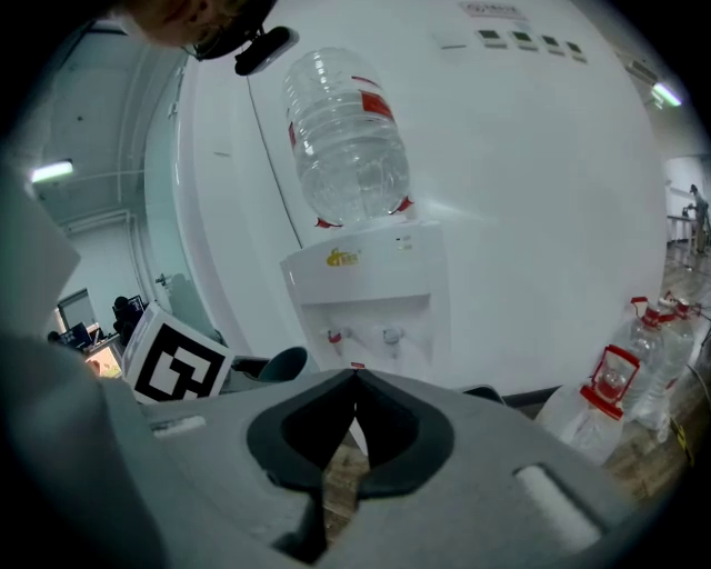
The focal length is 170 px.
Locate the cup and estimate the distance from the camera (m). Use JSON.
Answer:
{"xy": [280, 366], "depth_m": 0.222}

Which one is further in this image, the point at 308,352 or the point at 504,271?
the point at 504,271

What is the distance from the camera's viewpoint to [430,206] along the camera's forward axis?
1.422ft

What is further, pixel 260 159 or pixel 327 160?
pixel 260 159

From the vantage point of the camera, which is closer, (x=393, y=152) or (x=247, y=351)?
(x=393, y=152)

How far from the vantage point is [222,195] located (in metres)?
0.579

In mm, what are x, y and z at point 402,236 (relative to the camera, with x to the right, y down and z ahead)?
(63, -64, 216)

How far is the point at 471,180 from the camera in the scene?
1.208 ft

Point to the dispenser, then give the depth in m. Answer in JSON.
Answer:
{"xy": [361, 290], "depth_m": 0.264}

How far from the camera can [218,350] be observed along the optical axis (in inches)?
3.73

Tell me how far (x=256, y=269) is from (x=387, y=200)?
0.681 m

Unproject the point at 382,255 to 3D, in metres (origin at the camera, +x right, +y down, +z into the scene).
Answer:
(0.038, -0.040, 0.234)

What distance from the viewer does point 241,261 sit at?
662mm

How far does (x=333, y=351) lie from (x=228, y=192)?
0.814 metres

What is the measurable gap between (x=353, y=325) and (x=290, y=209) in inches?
20.07

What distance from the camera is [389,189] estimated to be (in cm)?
29.6

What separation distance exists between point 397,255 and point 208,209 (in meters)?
0.786

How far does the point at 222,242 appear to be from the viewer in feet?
1.932

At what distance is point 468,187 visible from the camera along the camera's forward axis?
0.378 metres
